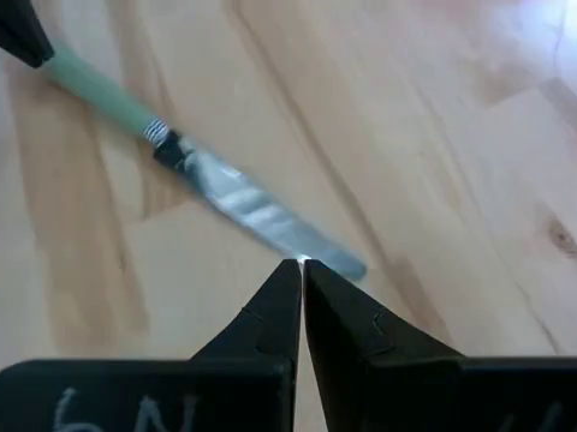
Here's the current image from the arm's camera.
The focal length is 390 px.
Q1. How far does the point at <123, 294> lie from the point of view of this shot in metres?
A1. approximately 0.170 meters

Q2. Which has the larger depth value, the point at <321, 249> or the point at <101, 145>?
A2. the point at <101, 145>

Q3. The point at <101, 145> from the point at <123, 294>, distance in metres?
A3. approximately 0.080 meters

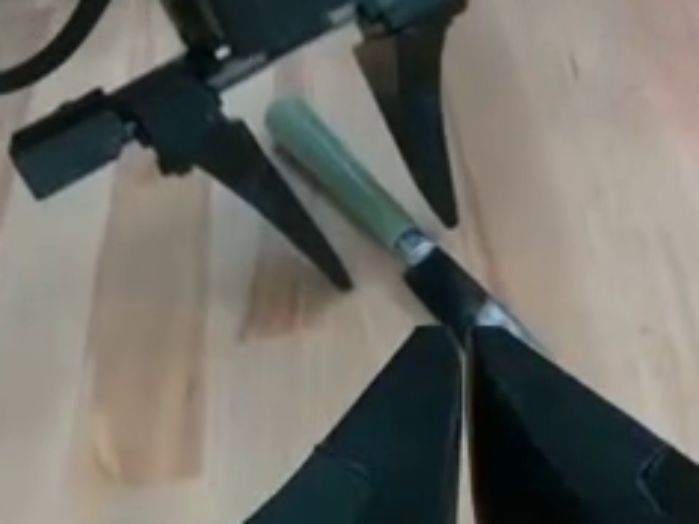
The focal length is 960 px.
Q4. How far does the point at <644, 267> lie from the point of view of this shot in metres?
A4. approximately 0.315 meters

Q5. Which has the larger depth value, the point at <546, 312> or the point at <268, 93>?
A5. the point at <268, 93>

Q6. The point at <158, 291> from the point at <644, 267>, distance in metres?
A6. approximately 0.168 meters

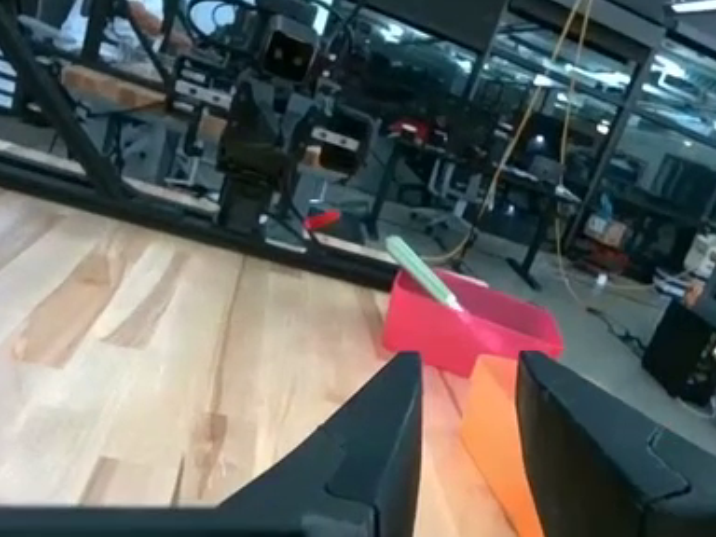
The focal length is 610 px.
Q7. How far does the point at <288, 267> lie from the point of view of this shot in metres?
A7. approximately 0.759 meters

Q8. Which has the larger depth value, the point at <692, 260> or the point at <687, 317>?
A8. the point at <692, 260>

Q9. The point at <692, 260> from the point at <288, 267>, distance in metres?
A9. approximately 5.329 meters

